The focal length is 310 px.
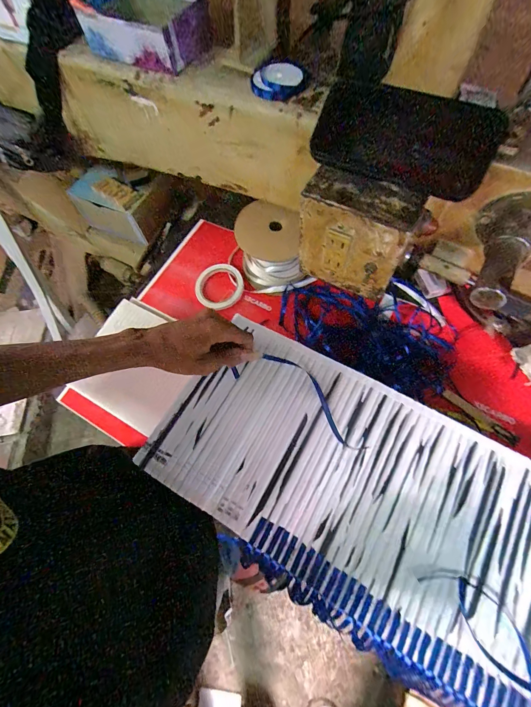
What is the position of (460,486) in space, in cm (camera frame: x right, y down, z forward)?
(21.2, 14.5, 33.7)

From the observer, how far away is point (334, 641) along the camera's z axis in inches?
40.33

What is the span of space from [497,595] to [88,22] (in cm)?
78.8

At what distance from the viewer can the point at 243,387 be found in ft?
1.307

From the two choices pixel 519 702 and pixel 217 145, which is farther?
pixel 217 145

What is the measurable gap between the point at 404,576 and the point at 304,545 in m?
0.100

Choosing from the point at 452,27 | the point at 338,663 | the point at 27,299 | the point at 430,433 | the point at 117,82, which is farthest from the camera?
the point at 27,299

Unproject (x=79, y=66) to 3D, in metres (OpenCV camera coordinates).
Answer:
(-0.266, -0.410, 0.444)

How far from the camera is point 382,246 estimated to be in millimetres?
326

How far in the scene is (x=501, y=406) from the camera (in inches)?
20.37

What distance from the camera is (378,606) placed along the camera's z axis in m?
0.302

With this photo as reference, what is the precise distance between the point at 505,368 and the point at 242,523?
1.658 ft

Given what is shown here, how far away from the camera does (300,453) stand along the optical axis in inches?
14.23

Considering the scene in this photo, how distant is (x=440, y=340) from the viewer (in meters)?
0.565

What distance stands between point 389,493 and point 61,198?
3.554 feet

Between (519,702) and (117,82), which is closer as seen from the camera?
(519,702)

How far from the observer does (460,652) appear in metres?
0.287

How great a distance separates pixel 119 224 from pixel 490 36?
0.911 meters

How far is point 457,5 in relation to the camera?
0.830 feet

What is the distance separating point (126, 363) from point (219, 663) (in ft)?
3.961

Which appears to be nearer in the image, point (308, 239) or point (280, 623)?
point (308, 239)

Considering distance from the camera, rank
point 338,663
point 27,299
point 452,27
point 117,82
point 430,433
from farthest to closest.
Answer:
1. point 27,299
2. point 338,663
3. point 117,82
4. point 430,433
5. point 452,27

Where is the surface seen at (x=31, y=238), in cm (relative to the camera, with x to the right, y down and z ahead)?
(-115.6, -56.8, 153.4)
